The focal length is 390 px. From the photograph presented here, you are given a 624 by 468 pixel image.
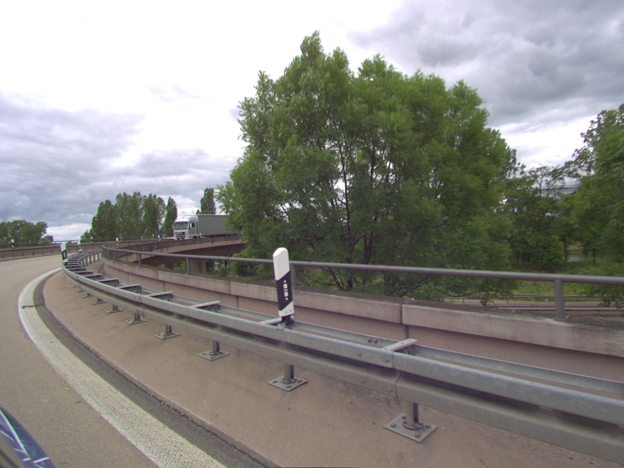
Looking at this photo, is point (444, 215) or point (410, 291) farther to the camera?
point (410, 291)

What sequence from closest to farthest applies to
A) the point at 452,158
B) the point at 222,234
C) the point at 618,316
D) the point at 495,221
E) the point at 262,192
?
the point at 262,192, the point at 452,158, the point at 495,221, the point at 618,316, the point at 222,234

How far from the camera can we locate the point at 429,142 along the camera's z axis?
7.23m

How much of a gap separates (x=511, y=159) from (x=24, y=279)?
668 inches

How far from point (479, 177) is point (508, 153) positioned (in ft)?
5.69

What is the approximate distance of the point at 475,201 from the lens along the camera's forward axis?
26.9 feet

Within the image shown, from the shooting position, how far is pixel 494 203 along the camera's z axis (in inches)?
334

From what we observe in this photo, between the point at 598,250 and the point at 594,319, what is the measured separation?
35035mm

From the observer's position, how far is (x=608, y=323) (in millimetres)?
18542

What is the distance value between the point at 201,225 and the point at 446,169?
5086 cm

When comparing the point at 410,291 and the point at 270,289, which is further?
the point at 270,289

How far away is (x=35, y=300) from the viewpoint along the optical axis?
9.76m

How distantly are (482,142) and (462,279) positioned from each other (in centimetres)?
381

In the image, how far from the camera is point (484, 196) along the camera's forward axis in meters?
8.74

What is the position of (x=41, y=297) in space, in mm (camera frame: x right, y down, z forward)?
(-7028, 1597, 10234)

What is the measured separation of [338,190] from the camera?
6.63 m

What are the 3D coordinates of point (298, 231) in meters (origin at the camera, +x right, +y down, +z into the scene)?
(-0.22, -0.04, 6.77)

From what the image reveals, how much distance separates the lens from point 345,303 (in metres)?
41.4

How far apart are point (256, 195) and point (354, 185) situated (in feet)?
7.34

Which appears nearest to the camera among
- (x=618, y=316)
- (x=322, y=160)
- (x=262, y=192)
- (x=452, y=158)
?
(x=322, y=160)

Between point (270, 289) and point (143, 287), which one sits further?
point (270, 289)

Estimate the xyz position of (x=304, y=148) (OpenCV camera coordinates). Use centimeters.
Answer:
(-12, -138, 649)

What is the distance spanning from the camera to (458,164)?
7818mm
